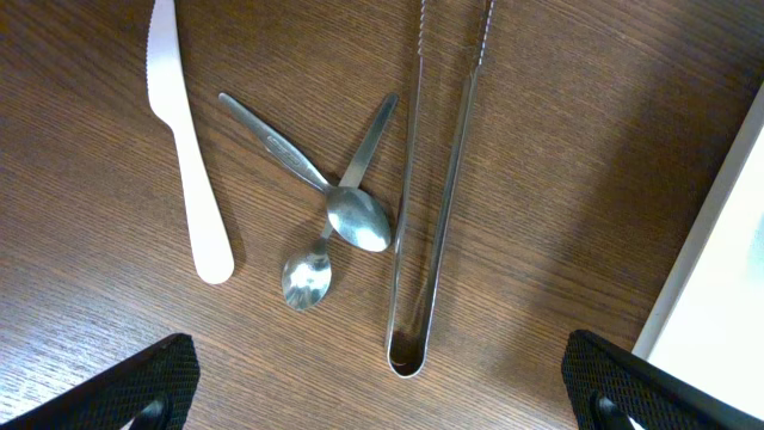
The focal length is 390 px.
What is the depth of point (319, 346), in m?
0.228
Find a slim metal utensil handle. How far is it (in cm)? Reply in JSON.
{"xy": [407, 369], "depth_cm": 22.9}
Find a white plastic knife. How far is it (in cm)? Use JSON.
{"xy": [168, 99], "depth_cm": 22.6}
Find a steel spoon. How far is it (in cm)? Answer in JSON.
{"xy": [353, 209], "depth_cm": 22.0}
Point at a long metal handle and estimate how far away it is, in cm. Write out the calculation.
Location: (279, 147)
Edges: (222, 93), (328, 191)
Apparent span = √((328 - 222)² + (191 - 93)²) = 144 px
Real span ≈ 8.6 cm
Depth = focal length × real span / apparent span = 390 × 8.6 / 144 = 23.3 cm
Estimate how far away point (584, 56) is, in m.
0.238
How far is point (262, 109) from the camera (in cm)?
23.1
